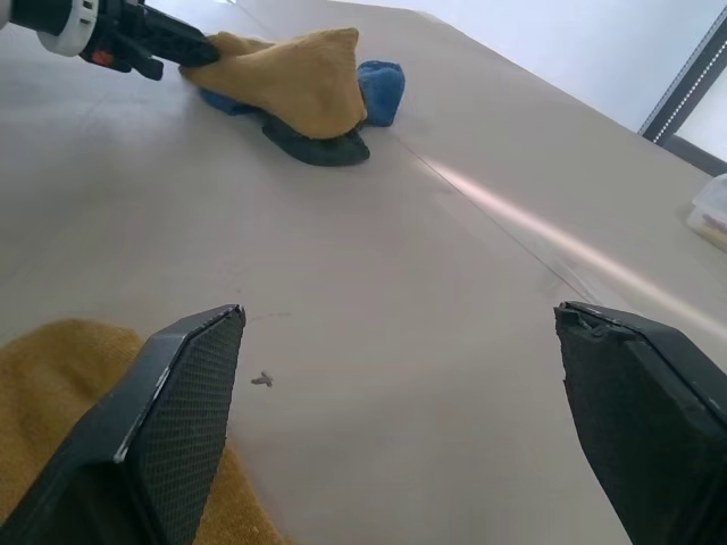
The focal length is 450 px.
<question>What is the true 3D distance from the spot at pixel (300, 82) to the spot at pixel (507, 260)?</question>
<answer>19.1 cm</answer>
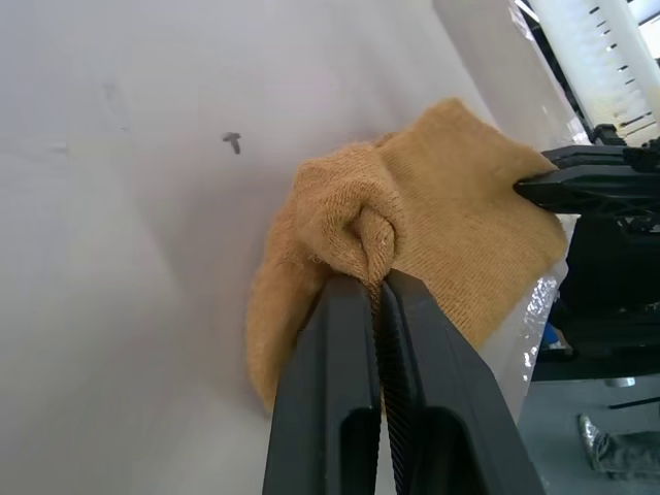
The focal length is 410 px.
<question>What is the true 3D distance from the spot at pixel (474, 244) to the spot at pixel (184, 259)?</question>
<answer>10.2 cm</answer>
